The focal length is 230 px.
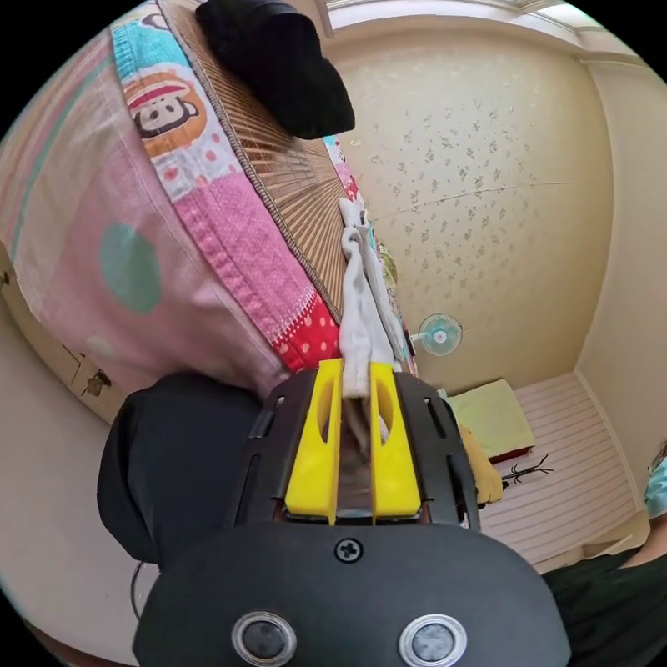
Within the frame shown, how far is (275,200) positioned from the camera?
27.7 cm

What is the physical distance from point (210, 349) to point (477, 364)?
3.513 m

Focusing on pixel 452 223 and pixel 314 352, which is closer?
pixel 314 352

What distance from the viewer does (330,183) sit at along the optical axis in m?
0.752

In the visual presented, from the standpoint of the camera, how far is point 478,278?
7.234 feet

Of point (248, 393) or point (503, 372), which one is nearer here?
point (248, 393)

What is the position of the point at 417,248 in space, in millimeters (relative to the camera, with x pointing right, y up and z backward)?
(781, 834, -2123)

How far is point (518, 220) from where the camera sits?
1733 mm

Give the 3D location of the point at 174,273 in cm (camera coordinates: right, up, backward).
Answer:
(-14.8, 6.0, -19.2)

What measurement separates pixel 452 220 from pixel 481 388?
2592 millimetres

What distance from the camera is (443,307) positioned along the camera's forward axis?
8.153 feet

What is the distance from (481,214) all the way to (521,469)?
349.2 centimetres

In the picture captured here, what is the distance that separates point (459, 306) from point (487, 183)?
1.357m

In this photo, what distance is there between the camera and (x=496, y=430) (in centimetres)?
267.7

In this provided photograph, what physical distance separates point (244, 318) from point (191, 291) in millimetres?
60

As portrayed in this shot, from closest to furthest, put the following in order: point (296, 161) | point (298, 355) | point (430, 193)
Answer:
point (298, 355) < point (296, 161) < point (430, 193)

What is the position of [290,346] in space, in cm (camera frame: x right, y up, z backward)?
(-4.9, -1.4, -26.9)

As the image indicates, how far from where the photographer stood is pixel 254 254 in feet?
0.744

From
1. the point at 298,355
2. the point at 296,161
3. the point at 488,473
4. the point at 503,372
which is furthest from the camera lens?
the point at 503,372

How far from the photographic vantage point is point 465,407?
3.076 metres

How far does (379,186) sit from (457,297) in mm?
1415

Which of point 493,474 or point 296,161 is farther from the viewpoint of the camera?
point 493,474

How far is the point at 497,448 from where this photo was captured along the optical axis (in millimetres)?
2535
